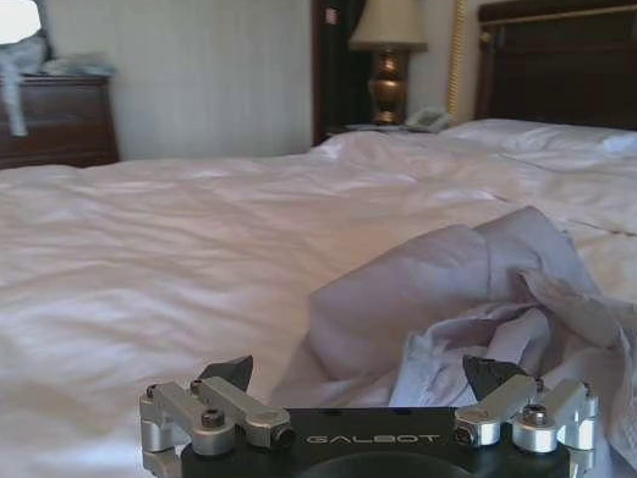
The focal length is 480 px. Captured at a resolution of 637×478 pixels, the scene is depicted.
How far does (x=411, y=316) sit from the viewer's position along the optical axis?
1.362 ft

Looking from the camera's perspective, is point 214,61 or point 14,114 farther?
point 214,61

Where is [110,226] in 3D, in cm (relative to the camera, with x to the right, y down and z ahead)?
(-39.9, -2.3, 93.6)

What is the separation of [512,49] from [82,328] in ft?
7.415

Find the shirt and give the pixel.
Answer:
(489, 300)

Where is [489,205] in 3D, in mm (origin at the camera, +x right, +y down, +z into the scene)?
(364, -70, 1016)

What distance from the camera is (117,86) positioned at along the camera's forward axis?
3262mm

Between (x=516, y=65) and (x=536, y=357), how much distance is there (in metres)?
2.201

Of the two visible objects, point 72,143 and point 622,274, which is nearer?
point 622,274

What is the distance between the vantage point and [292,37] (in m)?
3.783

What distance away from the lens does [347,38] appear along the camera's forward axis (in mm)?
3807

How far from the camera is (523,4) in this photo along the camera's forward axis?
212.4 centimetres

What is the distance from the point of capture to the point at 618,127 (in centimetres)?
187.4

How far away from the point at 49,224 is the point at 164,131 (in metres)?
2.706

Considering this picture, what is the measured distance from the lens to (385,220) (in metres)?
0.942

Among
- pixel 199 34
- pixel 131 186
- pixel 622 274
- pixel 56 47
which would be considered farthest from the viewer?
pixel 199 34

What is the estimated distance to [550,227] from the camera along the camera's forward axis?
49.2 cm

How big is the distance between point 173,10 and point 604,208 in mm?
3203
